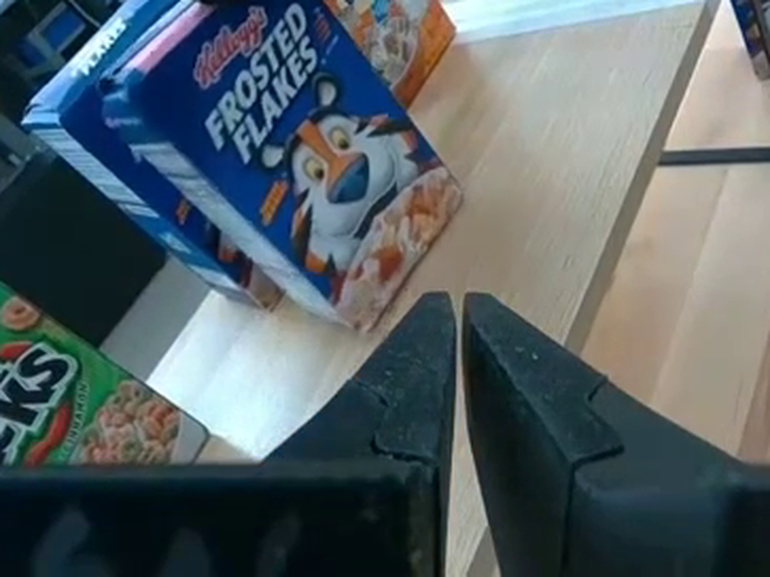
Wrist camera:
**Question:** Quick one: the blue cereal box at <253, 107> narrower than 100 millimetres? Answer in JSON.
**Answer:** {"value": true}

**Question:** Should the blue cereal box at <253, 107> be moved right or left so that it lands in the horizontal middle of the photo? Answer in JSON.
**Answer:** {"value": "right"}

